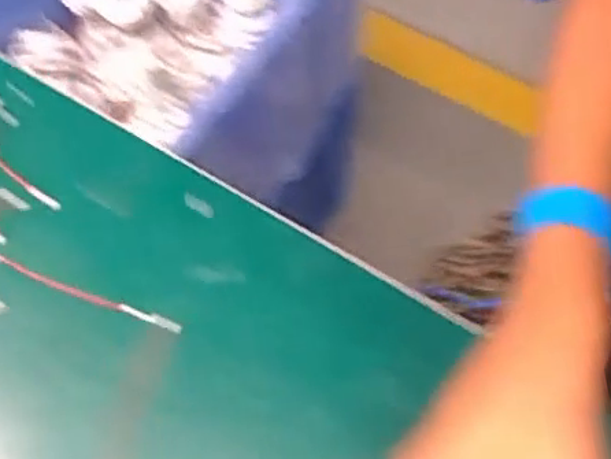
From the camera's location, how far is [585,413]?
0.305 metres

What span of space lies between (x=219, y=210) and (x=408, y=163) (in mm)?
881

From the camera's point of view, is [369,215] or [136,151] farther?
[369,215]

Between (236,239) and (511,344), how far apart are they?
0.643ft

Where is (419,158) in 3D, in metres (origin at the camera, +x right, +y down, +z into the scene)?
(0.190, -0.119, 1.319)

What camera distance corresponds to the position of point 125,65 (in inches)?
39.89

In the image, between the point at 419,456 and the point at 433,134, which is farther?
the point at 433,134

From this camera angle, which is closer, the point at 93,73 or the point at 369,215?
the point at 93,73

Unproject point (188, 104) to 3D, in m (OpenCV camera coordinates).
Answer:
(-0.145, -0.155, 0.976)

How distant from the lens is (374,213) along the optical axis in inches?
51.68

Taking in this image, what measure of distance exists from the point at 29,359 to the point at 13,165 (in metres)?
0.124

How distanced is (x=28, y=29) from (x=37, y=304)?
0.590 meters

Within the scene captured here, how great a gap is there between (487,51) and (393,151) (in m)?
0.269

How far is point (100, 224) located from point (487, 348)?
247 mm

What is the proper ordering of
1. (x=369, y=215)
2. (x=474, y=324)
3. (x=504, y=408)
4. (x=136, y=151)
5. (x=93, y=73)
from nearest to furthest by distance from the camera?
(x=504, y=408), (x=474, y=324), (x=136, y=151), (x=93, y=73), (x=369, y=215)

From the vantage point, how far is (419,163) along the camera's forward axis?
4.329 feet

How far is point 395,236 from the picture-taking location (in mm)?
1307

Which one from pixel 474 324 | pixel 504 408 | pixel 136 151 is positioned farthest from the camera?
pixel 136 151

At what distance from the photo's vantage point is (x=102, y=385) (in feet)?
1.452

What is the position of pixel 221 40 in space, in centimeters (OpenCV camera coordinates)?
(-10.7, -24.0, 100.1)

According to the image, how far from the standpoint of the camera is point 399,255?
1.282m

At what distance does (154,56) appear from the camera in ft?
3.288

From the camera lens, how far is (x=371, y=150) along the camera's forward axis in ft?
4.303
